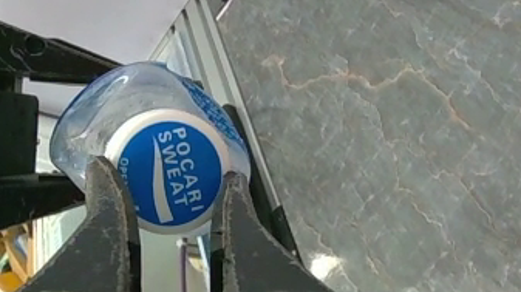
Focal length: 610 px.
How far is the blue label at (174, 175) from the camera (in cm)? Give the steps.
Real size ≈ 2.6 cm
Edge pixels: (153, 124), (193, 221)
Size in pixels = sqrt((193 - 153)^2 + (221 - 124)^2) = 105 px
Distance from the camera = focal length * real size / size in pixels = 610 * 2.6 / 105 = 15.1 cm
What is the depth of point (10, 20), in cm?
78.8
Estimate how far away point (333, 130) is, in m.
0.523
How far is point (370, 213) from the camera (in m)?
0.466
